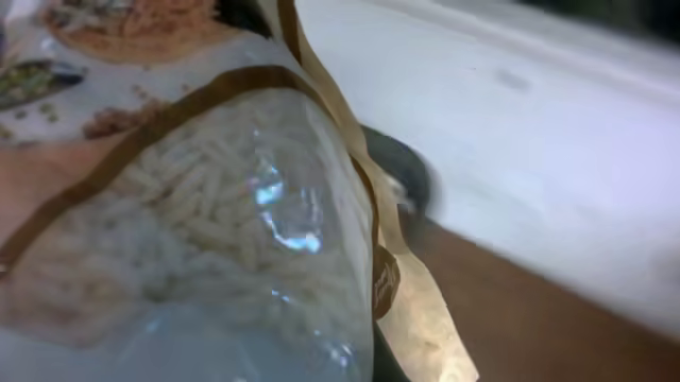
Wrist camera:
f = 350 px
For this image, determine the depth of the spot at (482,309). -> 58.9cm
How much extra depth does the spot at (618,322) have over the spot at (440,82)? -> 14.3cm
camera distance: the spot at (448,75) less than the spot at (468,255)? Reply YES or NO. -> YES
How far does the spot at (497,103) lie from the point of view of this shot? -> 44.4cm
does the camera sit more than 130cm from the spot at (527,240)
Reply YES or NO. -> NO
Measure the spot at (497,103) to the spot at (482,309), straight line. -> 35.1cm
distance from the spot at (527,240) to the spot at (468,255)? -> 10.5cm
